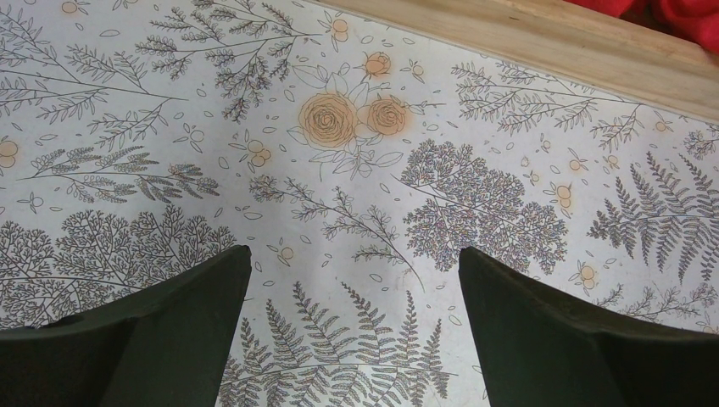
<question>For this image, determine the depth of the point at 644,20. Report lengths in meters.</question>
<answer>0.267 meters.</answer>
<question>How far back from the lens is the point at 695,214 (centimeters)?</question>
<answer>28.1 centimeters.</answer>
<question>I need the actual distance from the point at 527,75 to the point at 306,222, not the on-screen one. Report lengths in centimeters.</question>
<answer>20.0 centimeters.</answer>
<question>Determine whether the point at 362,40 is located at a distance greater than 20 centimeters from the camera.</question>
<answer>Yes.</answer>
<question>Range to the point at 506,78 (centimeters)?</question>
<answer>27.3 centimeters.</answer>
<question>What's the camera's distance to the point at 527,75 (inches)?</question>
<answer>10.9 inches.</answer>
